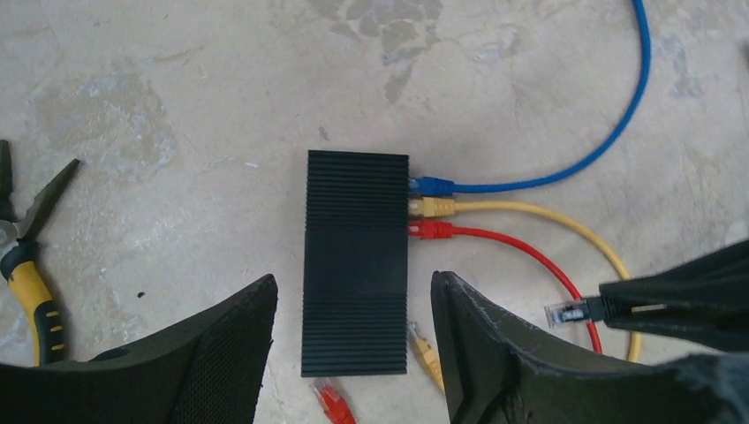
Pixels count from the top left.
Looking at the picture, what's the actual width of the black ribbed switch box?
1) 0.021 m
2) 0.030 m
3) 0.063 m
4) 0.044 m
3
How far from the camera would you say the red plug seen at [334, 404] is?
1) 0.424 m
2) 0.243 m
2
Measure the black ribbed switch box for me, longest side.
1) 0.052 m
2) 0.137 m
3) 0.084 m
2
